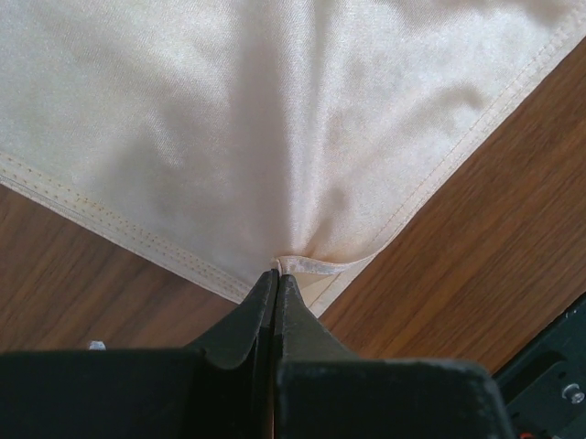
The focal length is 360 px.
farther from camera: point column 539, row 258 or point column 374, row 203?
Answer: point column 539, row 258
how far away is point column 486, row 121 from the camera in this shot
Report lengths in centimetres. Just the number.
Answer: 15.5
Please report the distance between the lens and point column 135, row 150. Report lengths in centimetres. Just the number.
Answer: 12.8
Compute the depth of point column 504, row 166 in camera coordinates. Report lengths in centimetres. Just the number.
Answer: 16.7
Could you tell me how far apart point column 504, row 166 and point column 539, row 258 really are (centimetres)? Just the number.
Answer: 6.6
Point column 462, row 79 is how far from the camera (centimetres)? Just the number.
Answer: 14.3
